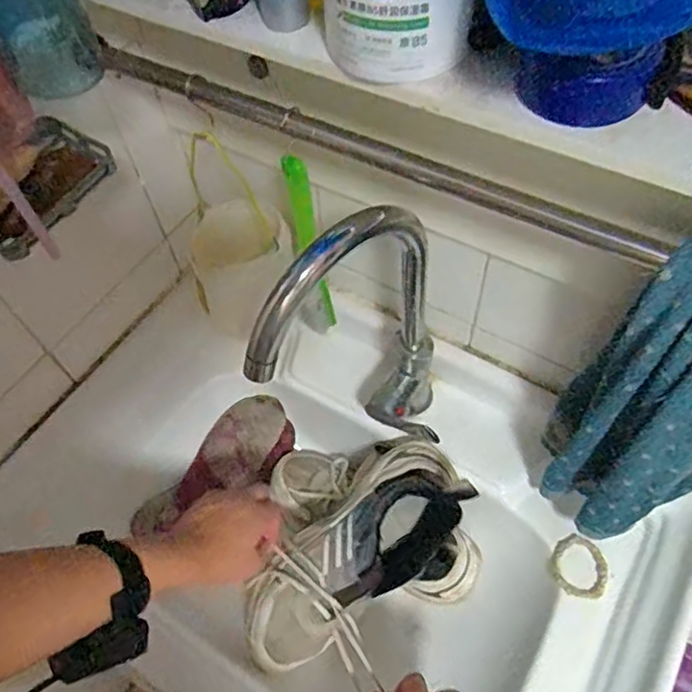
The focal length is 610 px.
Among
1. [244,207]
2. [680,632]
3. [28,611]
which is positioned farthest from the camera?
[244,207]

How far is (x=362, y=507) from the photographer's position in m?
0.627

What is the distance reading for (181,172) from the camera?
69.9 centimetres

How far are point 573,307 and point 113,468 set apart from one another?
1.852 feet

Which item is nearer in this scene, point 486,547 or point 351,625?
point 351,625

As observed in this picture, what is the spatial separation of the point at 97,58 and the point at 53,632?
0.426 metres

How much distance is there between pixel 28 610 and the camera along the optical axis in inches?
15.74

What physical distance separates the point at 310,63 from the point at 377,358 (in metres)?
0.398

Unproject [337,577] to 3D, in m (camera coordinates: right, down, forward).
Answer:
(-0.008, 0.231, 0.606)

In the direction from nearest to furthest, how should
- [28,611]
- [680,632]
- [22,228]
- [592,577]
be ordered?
[28,611] → [22,228] → [680,632] → [592,577]

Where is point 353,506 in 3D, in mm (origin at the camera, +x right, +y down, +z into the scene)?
(8, 169, 638)

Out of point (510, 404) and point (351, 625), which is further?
point (510, 404)

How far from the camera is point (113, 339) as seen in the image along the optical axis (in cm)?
75.4

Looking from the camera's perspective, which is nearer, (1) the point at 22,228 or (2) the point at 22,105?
(2) the point at 22,105

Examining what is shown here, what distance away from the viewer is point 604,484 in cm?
52.8

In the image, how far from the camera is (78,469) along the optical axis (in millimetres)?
739

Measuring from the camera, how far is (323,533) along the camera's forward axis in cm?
63.8

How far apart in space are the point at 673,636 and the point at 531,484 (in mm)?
188

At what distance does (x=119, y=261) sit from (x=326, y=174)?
0.293 metres

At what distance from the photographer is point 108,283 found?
0.729m

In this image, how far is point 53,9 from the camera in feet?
1.403

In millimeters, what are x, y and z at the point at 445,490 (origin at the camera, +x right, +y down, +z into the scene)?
(97, 141, 592)

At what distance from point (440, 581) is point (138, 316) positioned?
1.601 feet
